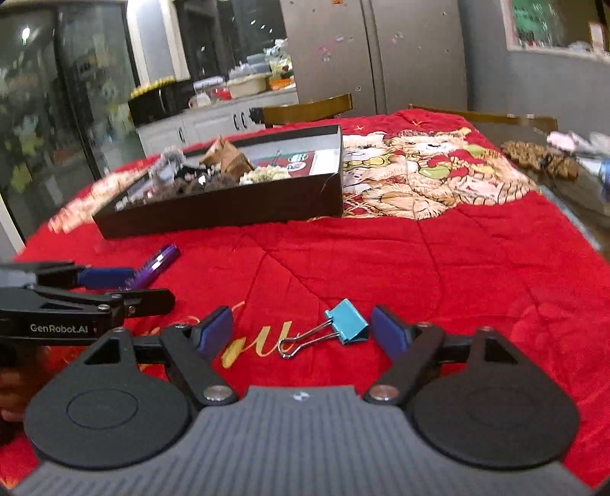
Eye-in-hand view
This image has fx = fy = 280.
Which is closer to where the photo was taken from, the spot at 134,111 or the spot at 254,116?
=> The spot at 254,116.
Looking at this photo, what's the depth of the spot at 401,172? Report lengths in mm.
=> 322 millimetres.
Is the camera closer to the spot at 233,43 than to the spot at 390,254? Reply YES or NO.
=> NO.
